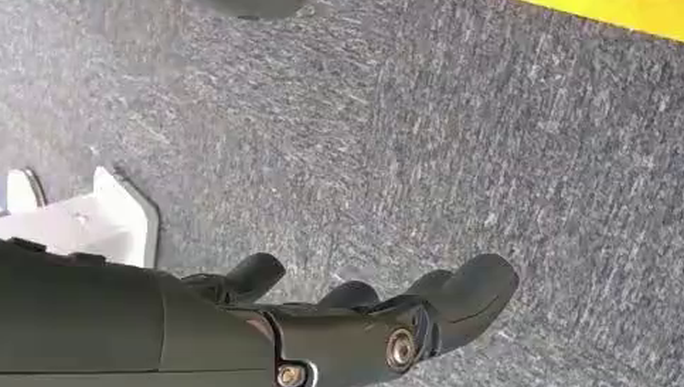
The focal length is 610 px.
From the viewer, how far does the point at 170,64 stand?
1244mm

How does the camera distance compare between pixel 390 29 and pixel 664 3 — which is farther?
pixel 390 29

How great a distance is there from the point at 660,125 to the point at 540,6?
0.18 metres

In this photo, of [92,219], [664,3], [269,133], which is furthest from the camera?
[92,219]

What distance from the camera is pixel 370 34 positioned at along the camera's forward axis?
2.759 ft

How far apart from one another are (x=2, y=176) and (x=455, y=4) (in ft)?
6.72

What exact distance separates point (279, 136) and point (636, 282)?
0.59m

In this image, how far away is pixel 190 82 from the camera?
1.20 meters

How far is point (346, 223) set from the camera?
92.2cm

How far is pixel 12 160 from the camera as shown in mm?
2111

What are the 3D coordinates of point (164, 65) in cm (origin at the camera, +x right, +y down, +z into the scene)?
(-36.2, -26.0, 126.4)

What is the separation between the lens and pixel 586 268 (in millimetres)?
651

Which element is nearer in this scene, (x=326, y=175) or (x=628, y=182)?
(x=628, y=182)

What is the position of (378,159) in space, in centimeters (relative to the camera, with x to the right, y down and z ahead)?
(5.1, -4.6, 85.7)

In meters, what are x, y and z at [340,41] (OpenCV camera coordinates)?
(-0.002, -0.214, 0.883)

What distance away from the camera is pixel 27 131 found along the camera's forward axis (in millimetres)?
1951

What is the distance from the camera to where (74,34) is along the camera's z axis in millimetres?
1580

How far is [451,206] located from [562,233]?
15.1 cm

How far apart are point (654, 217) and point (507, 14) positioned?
0.27 metres

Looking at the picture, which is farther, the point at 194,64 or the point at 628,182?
the point at 194,64

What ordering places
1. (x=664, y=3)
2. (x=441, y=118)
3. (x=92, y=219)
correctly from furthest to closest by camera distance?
(x=92, y=219)
(x=441, y=118)
(x=664, y=3)

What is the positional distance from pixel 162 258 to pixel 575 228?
981mm

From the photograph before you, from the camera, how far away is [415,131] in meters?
0.80
